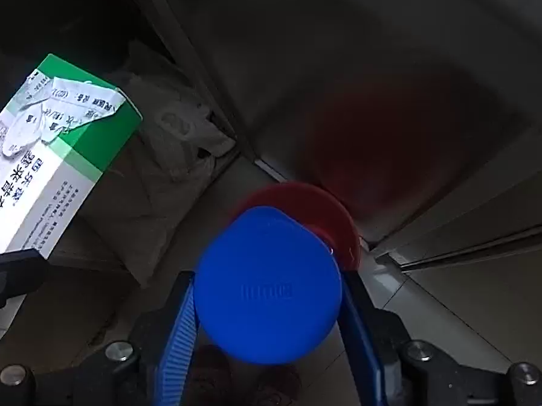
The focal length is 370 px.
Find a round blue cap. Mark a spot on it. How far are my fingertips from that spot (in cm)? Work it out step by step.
Where the fingertips would meet: at (272, 285), depth ≈ 12.9 cm
Round blue cap: at (267, 279), depth ≈ 9.8 cm
Ahead = object depth − fingertip depth = 9.8 − 12.9 = -3.1 cm
Right of the fingertips ≈ -0.2 cm
Down from the fingertips ≈ -1.0 cm
Straight-line distance = √(ahead² + right² + down²) = √((-3.1)² + (-0.2)² + (-1.0)²) = 3.3 cm
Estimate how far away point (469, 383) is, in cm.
6.2
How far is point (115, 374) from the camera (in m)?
0.06
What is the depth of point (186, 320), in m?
0.09
